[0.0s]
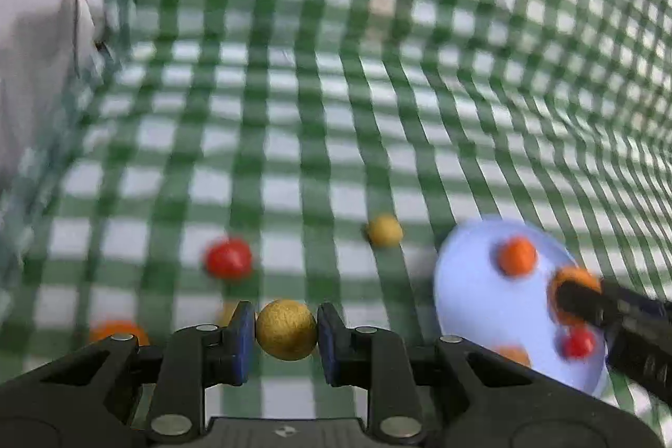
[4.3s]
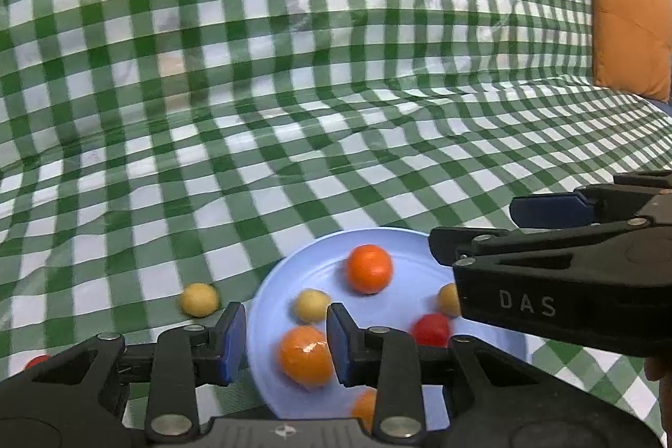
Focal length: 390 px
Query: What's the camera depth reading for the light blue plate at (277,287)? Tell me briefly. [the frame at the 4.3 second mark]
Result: The camera sees the light blue plate at (277,287) at a depth of 0.282 metres.
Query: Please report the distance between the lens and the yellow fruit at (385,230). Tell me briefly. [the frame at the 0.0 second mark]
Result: The yellow fruit at (385,230) is at a depth of 0.317 metres.
